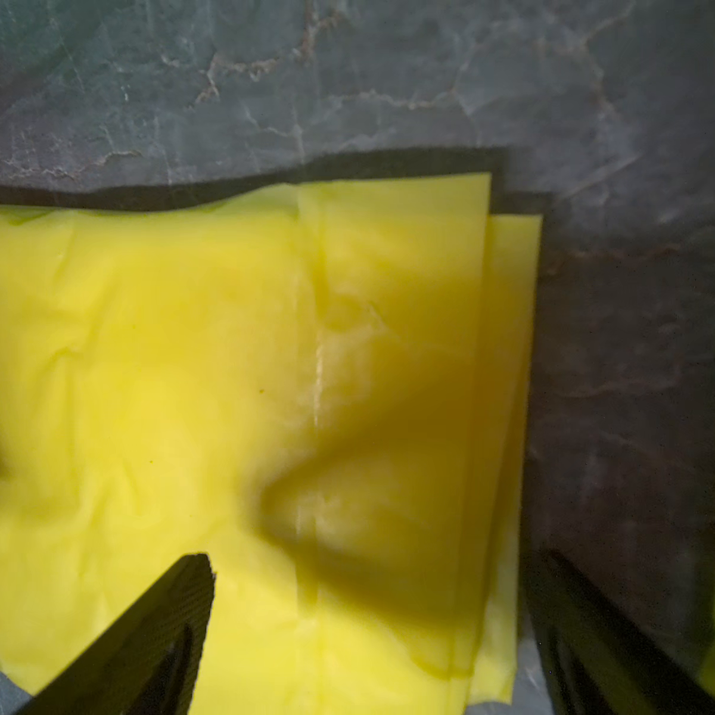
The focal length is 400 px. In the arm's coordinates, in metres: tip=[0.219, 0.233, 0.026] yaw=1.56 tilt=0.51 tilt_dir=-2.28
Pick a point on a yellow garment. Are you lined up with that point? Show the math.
Yellow garment: pixel (236, 378)
Going straight down, the gripper lands at: (378, 560)
Error right in the image: about -0.040 m
Error up in the image: about 0.042 m
Image right, in the arm's axes = (cos(yaw), sin(yaw)) = (cos(1.56), sin(1.56)) = (0.011, 1.000)
Image up, in the arm's axes = (-sin(yaw), cos(yaw)) = (-1.000, 0.011)
Move = error right * image right + error up * image up = -0.040 * (0.011, 1.000) + 0.042 * (-1.000, 0.011) = (-0.042, -0.040) m
New position = tip + move = (0.219, 0.233) + (-0.042, -0.040) = (0.177, 0.193) m
Length of the move = sqrt((-0.042)^2 + (-0.040)^2) = 0.058 m
Lined up (within 0.02 m)? 0.058 >= 0.02, so no
